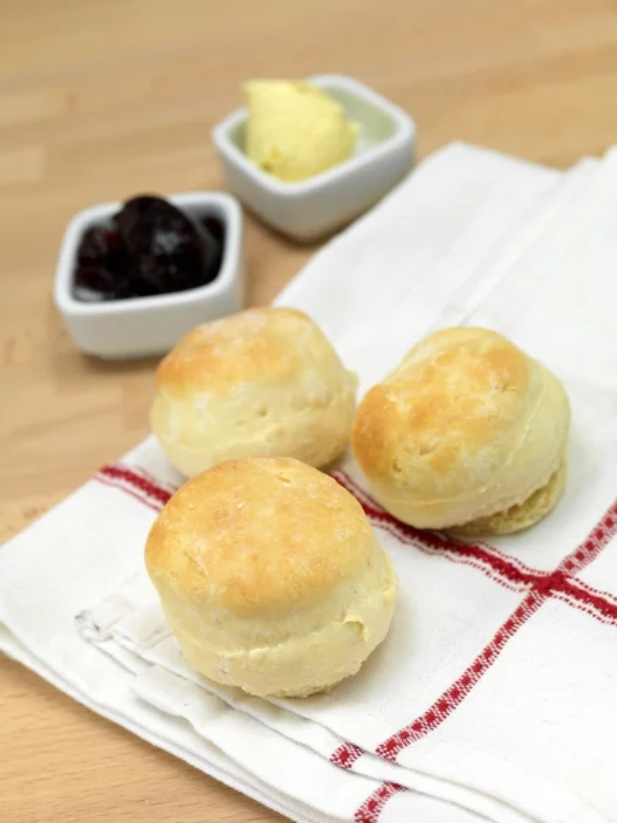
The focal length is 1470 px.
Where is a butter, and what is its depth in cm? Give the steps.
Location: (295, 129)
Edges: (247, 99), (347, 158)
Span in pixels = √((347 - 247)² + (158 - 99)²) = 116 px
Real span ≈ 4.1 cm
Depth = focal length × real span / span in pixels = 1470 × 4.1 / 116 = 52.0 cm
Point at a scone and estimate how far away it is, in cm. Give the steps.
Location: (272, 576)
Edges: (176, 494), (365, 659)
Span in pixels = √((365 - 176)² + (659 - 494)²) = 251 px
Real span ≈ 6.3 cm
Depth = focal length × real span / span in pixels = 1470 × 6.3 / 251 = 36.9 cm
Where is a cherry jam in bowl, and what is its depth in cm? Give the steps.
Location: (148, 272)
Edges: (62, 314), (240, 225)
Span in pixels = √((240 - 62)² + (314 - 225)²) = 199 px
Real span ≈ 6.6 cm
Depth = focal length × real span / span in pixels = 1470 × 6.6 / 199 = 48.8 cm
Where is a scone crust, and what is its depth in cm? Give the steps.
Location: (460, 430)
Edges: (366, 476), (558, 383)
Span in pixels = √((558 - 366)² + (476 - 383)²) = 213 px
Real span ≈ 5.7 cm
Depth = focal length × real span / span in pixels = 1470 × 5.7 / 213 = 39.3 cm
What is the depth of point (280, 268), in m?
0.525
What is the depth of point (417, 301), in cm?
47.9
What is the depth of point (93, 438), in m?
0.470
